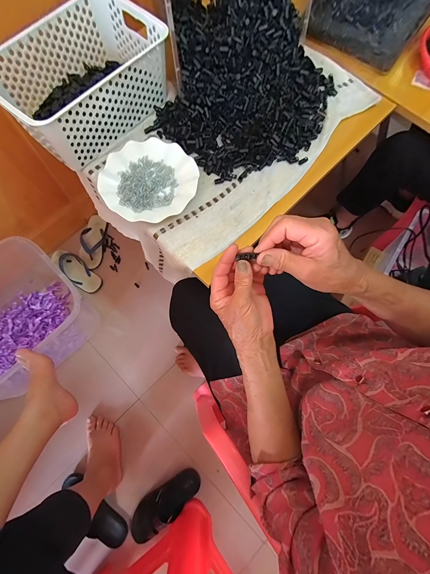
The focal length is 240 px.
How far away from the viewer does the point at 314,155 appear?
0.547m

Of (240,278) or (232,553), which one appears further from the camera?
(232,553)

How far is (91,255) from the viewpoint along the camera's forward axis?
950 mm

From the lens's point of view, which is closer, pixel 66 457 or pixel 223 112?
pixel 223 112

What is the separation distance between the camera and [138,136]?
0.549 meters

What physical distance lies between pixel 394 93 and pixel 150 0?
0.640m

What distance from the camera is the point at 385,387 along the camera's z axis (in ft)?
0.935

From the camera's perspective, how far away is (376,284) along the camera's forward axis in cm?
30.6

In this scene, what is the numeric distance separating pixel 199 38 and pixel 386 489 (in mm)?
734

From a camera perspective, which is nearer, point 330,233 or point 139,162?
point 330,233

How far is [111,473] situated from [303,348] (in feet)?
2.254

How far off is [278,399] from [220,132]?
52.8 centimetres

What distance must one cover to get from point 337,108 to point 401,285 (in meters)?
0.466

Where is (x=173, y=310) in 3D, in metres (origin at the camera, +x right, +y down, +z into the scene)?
(-0.098, 0.062, 0.542)

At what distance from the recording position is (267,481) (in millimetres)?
292

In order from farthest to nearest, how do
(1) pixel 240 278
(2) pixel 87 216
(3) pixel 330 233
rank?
(2) pixel 87 216, (1) pixel 240 278, (3) pixel 330 233

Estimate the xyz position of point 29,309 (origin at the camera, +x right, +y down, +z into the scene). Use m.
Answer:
(-0.685, 0.096, 0.841)

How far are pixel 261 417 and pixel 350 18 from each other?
0.838 metres

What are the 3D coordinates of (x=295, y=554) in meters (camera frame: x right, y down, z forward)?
(0.078, 0.262, 0.209)

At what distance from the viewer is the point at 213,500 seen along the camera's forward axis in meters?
0.796

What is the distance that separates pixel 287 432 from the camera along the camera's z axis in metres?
0.323

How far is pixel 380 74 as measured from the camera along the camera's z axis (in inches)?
25.70

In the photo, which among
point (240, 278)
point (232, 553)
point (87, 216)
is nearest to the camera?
point (240, 278)
